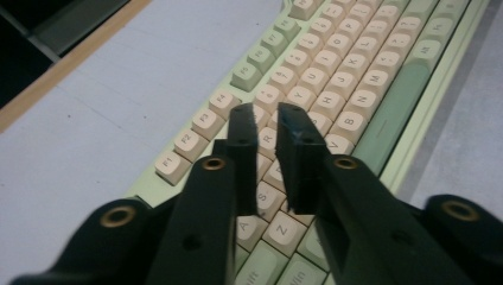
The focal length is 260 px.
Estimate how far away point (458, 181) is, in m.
0.149
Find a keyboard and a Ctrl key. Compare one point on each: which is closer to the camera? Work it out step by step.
Keyboard: pixel (355, 59), depth: about 17.9 cm
Ctrl key: pixel (266, 263), depth: about 12.6 cm
Compare the depths: 12.6 < 17.9
Answer: Ctrl key
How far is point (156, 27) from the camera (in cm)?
33.7
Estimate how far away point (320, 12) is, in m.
0.212
